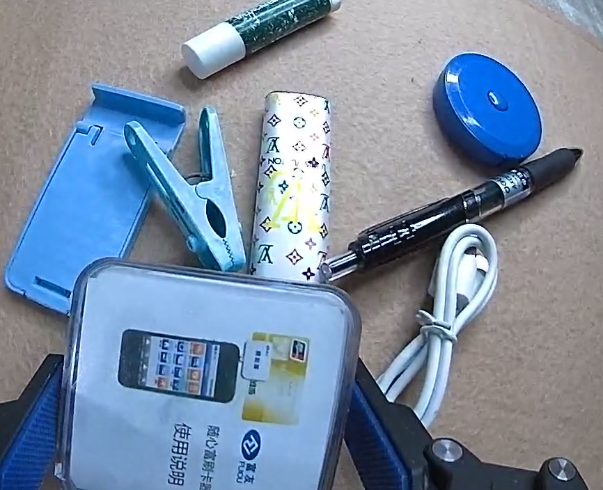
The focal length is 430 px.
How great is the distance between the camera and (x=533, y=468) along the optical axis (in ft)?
0.445

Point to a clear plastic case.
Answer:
(206, 399)

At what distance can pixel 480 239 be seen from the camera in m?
0.138

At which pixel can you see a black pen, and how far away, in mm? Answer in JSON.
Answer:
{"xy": [457, 211], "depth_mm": 138}

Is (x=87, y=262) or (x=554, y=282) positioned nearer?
(x=87, y=262)

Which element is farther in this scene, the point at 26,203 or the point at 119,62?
the point at 119,62

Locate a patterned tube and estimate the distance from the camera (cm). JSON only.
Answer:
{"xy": [293, 182], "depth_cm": 13.2}

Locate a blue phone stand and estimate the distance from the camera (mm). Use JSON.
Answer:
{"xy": [88, 198], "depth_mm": 124}

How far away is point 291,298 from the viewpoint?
0.098 metres

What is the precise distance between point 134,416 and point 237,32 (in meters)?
0.129

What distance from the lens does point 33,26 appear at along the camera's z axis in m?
0.143

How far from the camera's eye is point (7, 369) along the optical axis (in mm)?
109

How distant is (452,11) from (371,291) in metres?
0.151

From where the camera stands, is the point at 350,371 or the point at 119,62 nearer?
the point at 350,371

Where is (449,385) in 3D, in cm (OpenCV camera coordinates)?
(5.3, 4.7, 13.7)

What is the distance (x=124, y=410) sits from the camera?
0.293ft

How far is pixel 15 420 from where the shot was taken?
2.79 inches

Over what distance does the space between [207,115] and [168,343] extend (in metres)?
0.075

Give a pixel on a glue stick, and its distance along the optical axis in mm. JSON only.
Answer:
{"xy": [261, 26], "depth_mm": 144}

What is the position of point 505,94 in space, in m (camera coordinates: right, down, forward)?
(0.089, -0.061, 0.159)

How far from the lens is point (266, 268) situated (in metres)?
0.125

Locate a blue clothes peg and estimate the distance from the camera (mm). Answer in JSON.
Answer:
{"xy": [191, 198], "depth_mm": 120}
